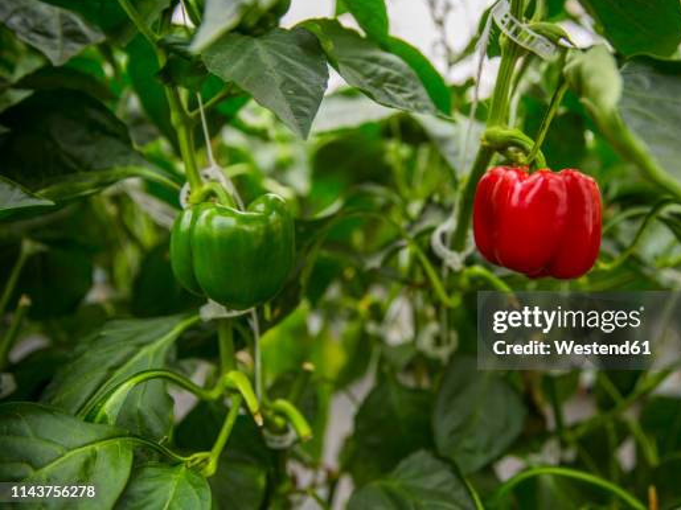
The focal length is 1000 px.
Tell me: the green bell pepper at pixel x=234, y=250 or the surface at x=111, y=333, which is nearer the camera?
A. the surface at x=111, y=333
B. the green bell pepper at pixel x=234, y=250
B. the green bell pepper at pixel x=234, y=250
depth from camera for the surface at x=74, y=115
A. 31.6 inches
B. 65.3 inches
A. 31.6 inches
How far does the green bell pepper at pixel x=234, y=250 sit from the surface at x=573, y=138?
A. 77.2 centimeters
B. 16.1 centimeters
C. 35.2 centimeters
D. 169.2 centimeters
C. 35.2 centimeters
